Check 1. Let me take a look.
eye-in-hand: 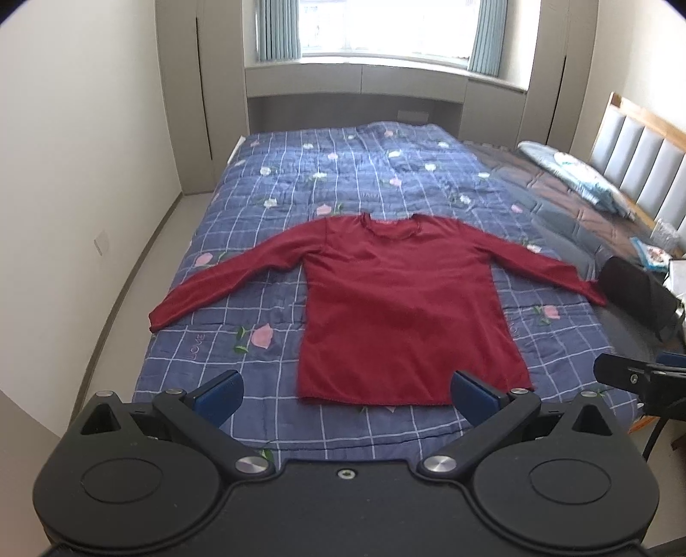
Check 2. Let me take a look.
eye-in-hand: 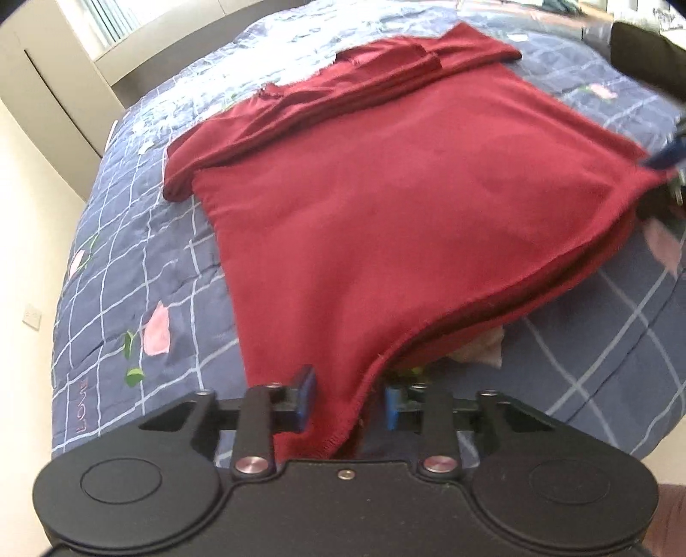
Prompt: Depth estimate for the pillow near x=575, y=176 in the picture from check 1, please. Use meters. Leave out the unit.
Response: 1.172

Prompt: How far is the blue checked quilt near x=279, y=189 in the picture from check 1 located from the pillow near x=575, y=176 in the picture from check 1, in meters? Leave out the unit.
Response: 1.341

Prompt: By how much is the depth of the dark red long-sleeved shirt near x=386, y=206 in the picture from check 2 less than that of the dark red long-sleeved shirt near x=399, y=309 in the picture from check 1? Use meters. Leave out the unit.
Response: 0.356

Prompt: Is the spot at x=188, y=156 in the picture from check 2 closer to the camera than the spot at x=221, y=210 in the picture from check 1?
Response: yep

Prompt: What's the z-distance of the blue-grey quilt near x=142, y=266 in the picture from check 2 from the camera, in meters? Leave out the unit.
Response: 0.286

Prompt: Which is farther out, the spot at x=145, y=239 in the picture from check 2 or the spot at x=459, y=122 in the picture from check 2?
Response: spot at x=145, y=239 in the picture from check 2

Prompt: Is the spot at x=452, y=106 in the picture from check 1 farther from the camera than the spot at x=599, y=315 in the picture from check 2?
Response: yep

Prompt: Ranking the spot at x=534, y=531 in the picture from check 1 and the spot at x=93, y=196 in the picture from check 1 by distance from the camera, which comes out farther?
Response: spot at x=93, y=196 in the picture from check 1

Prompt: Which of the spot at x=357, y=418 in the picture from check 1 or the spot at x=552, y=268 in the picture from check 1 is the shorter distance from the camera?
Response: spot at x=357, y=418 in the picture from check 1

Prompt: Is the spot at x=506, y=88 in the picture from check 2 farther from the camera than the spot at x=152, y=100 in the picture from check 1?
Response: nope

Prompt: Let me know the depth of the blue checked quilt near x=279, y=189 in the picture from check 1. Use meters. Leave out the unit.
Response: 0.938

